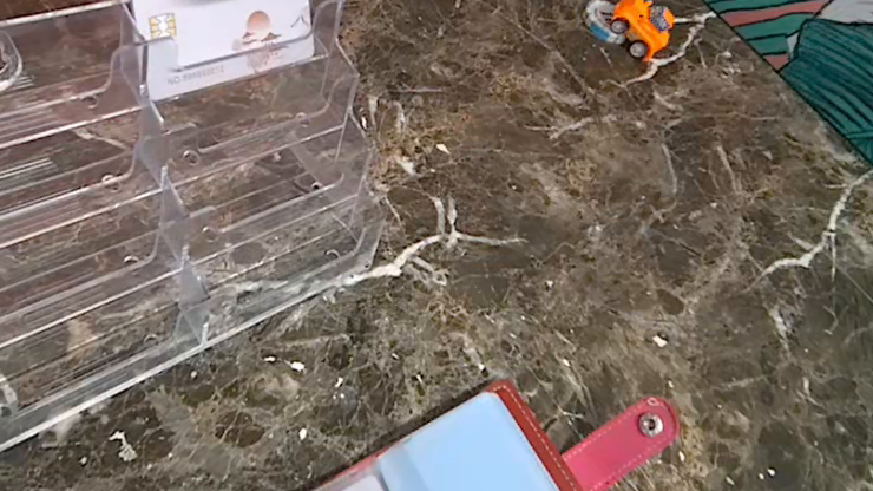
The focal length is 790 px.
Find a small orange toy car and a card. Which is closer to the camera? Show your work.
Small orange toy car: at (629, 24), depth ≈ 59.7 cm
Card: at (221, 33), depth ≈ 34.2 cm
Comparison: 34.2 < 59.7
Closer to the camera: card
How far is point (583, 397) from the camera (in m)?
0.40
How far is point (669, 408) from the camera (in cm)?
40.0
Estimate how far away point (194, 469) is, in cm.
31.3
